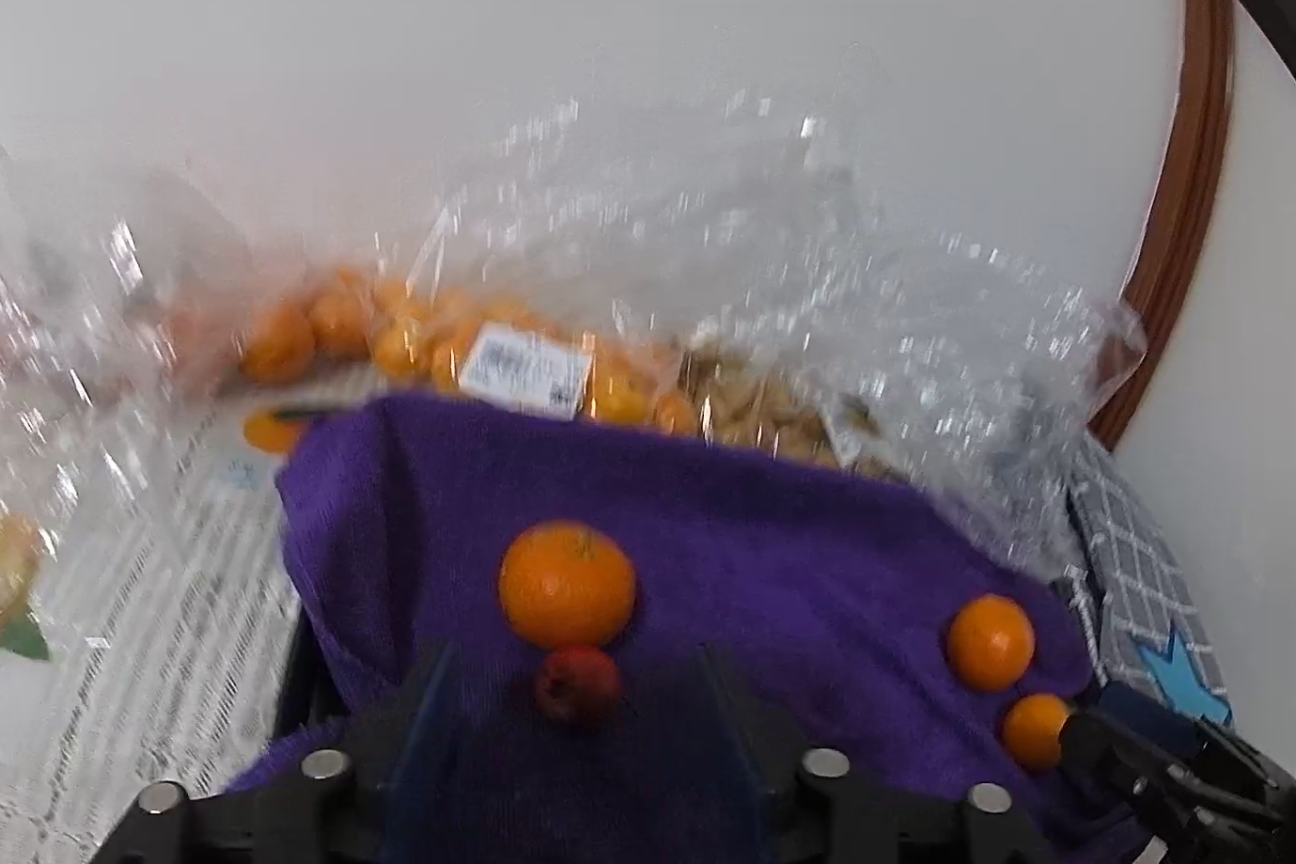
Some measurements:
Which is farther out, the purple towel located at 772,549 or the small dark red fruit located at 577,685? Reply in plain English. As for the purple towel located at 772,549 and the small dark red fruit located at 577,685, the farther away is the purple towel.
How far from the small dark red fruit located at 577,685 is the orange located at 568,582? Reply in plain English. The vector from the orange located at 568,582 to the small dark red fruit located at 577,685 has a length of 2.9 cm.
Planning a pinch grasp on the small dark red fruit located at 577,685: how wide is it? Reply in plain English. Measured across, the small dark red fruit located at 577,685 comes to 2.4 cm.
